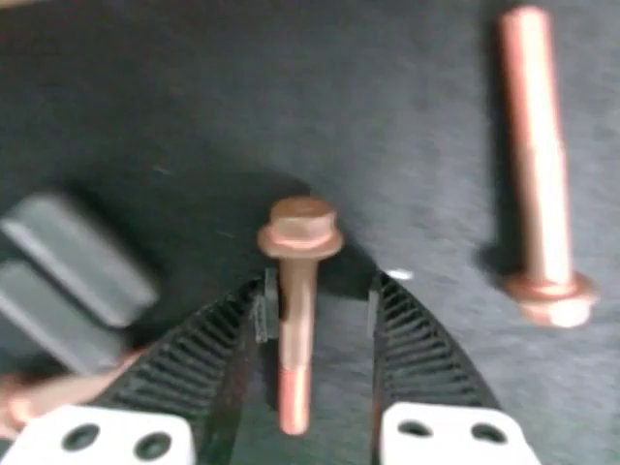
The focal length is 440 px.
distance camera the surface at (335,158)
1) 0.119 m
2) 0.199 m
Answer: 1) 0.119 m
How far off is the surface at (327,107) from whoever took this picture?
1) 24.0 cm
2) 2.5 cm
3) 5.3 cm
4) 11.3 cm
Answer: 4) 11.3 cm
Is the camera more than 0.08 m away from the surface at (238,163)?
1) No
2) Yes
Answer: 2) Yes
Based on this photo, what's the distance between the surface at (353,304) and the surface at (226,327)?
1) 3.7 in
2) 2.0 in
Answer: 2) 2.0 in
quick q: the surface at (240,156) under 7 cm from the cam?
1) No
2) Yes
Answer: 1) No
